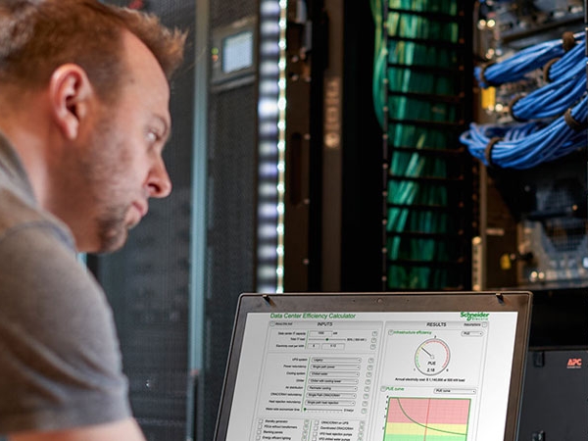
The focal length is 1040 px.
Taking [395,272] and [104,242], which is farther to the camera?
[395,272]

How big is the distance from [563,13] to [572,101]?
0.70ft

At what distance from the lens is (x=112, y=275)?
2384mm

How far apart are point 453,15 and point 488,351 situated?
979 mm

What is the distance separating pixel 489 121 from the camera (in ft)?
6.77

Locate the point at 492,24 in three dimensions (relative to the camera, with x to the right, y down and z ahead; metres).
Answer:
(0.39, -0.38, 2.05)

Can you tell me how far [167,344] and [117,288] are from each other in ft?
0.82

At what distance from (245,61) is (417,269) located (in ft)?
1.69

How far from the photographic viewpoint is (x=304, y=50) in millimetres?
1925

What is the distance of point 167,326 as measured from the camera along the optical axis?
7.23ft

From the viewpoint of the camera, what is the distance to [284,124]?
1.92 m

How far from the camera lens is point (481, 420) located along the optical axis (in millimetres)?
1246

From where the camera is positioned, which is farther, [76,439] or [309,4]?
[309,4]

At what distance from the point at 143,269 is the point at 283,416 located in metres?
1.01

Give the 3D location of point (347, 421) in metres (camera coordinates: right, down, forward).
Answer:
(0.07, 0.25, 1.32)

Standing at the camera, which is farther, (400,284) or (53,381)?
(400,284)

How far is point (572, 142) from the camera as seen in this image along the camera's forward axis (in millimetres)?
1796

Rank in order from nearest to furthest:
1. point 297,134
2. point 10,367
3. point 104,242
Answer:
point 10,367
point 104,242
point 297,134

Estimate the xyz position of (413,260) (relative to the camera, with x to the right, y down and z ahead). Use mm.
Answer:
(223, 74, 1960)

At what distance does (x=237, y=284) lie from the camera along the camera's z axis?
2022 millimetres

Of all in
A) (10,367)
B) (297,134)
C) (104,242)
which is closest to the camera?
(10,367)

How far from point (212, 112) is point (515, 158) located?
623 mm

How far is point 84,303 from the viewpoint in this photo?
2.28ft
